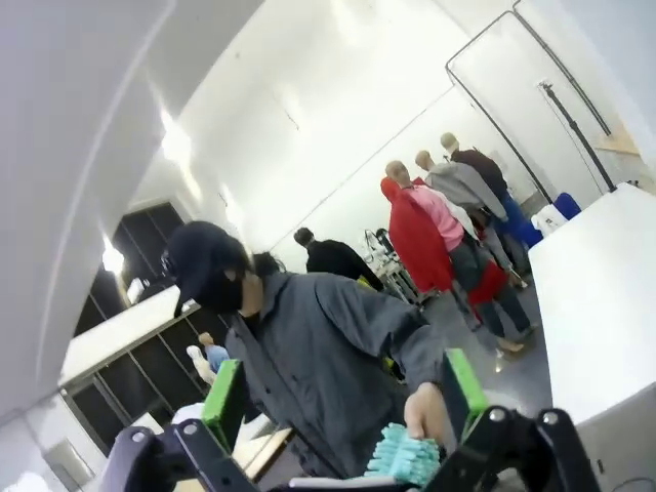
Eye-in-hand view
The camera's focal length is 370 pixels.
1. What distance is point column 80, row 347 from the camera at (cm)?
~517.3 centimeters.
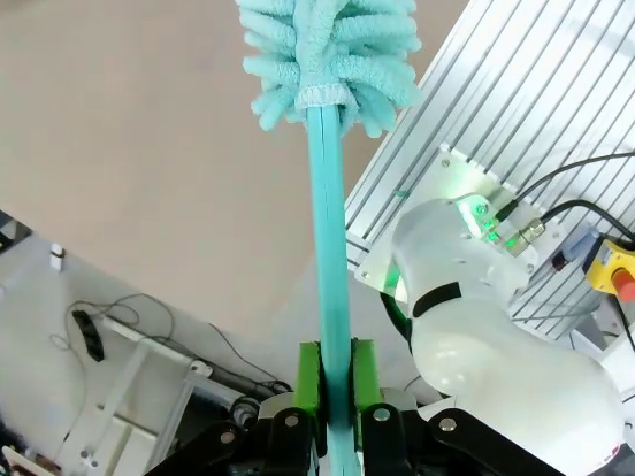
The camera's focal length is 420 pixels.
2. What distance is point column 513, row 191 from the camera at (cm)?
~53.8 centimeters.
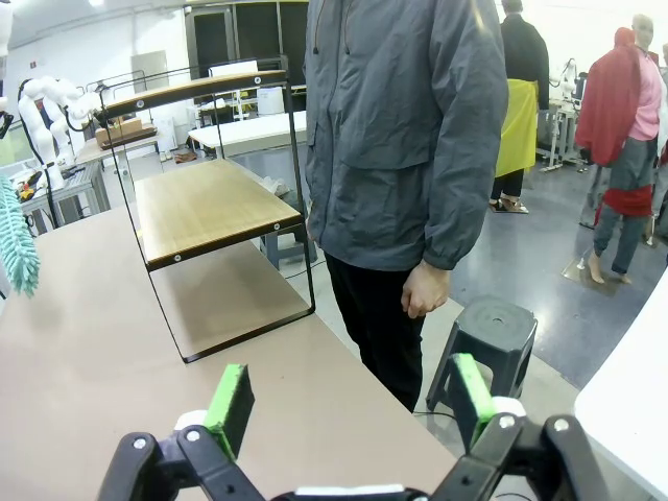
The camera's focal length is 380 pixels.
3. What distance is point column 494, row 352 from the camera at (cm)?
~107.2 centimeters.
